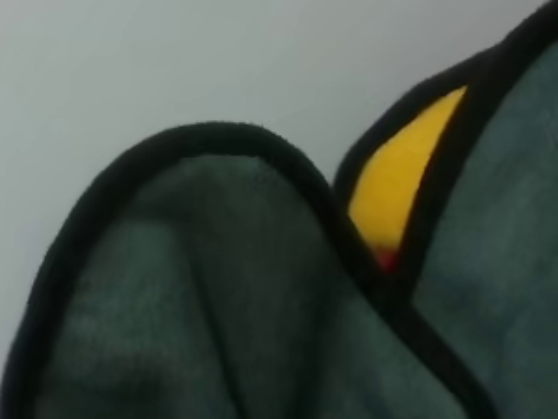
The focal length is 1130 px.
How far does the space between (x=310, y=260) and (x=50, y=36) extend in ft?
0.29

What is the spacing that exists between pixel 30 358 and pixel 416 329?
0.09 metres

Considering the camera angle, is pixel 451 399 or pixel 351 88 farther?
pixel 351 88

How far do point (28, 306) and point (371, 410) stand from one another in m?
0.08

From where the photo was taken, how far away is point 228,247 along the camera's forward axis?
10.46 inches

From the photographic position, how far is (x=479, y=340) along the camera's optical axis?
0.861 ft

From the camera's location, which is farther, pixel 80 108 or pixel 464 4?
pixel 464 4

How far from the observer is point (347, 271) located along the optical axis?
0.923ft

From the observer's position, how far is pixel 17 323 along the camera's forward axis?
0.909ft

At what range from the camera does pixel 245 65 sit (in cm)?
31.1

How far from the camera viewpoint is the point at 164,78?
0.986ft

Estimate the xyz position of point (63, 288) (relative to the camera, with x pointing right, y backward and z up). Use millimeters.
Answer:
(-49, -254, -18)

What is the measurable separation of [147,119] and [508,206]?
0.10 metres

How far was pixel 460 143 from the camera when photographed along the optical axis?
28.0 centimetres

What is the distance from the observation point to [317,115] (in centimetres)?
31.8

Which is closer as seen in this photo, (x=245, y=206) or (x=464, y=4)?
(x=245, y=206)

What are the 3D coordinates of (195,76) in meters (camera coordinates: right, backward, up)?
(-0.022, -0.304, 0.036)

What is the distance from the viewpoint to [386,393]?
0.27 m

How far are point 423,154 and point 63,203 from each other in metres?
0.09

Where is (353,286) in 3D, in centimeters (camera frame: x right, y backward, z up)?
(1.8, -28.1, -1.9)

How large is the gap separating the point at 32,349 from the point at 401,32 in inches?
5.73
